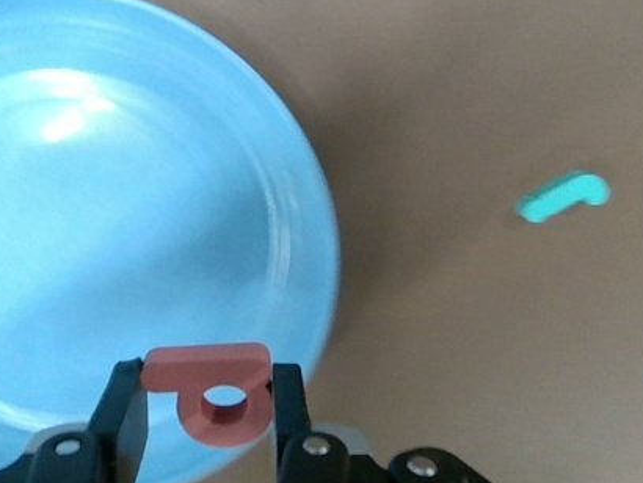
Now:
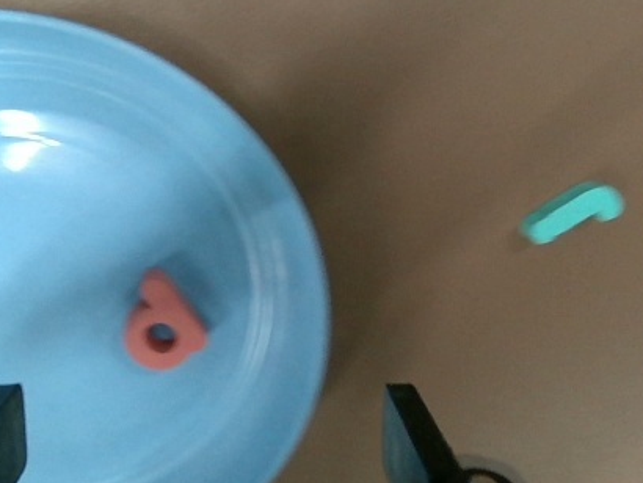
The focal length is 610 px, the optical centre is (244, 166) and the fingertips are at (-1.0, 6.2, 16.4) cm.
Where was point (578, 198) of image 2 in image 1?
[570, 183]
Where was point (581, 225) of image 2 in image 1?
[570, 208]
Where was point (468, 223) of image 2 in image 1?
[469, 200]
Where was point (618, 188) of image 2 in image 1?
[605, 178]
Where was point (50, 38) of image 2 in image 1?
[115, 11]
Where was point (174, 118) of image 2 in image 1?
[216, 90]
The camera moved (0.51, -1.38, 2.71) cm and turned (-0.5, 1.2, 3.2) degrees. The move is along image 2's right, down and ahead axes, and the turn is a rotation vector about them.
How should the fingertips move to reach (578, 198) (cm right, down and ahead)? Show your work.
Match in image 1: (570, 183)
Lens distortion: small
Corrected for the turn = (570, 183) rotated by (0.5, -1.2, -3.2) degrees = (554, 160)
Disparity in y = 160 - 198 = -38 px
Pixels from centre = 160 - 166 = -6 px
Depth = (focal length * move down - pixels from centre * move ahead) / disparity = (610 * (-1.38) - (-6) * 2.71) / (-38) = (-841.8 - (-16.26)) / (-38) = -825.54 / (-38) = 21.7 cm
Right of the camera = (x - centre x) * depth / focal length = (578 - 244) * 21.7 / 610 = 11.9 cm
Down from the camera = (y - centre y) * depth / focal length = (198 - 166) * 21.7 / 610 = 1.1 cm
Offset = (right, down, depth) - fingertips = (11.9, 1.1, 21.7) - (-1.0, 6.2, 16.4) = (12.9, -5.1, 5.3) cm
Between the fingers? no
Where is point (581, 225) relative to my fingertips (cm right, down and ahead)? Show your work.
Match in image 1: (570, 208)
Lens distortion: small
Corrected for the turn = (570, 208) rotated by (0.5, -1.2, -3.2) degrees = (555, 185)
Disparity in y = 185 - 225 = -40 px
Pixels from centre = 185 - 166 = 19 px
Depth = (focal length * move down - pixels from centre * move ahead) / disparity = (610 * (-1.38) - 19 * 2.71) / (-40) = (-841.8 - 51.49) / (-40) = -893.29 / (-40) = 22.3 cm
Right of the camera = (x - centre x) * depth / focal length = (581 - 244) * 22.3 / 610 = 12.3 cm
Down from the camera = (y - centre y) * depth / focal length = (225 - 166) * 22.3 / 610 = 2.2 cm
Offset = (right, down, depth) - fingertips = (12.3, 2.2, 22.3) - (-1.0, 6.2, 16.4) = (13.3, -4.0, 5.9) cm
Between the fingers? no
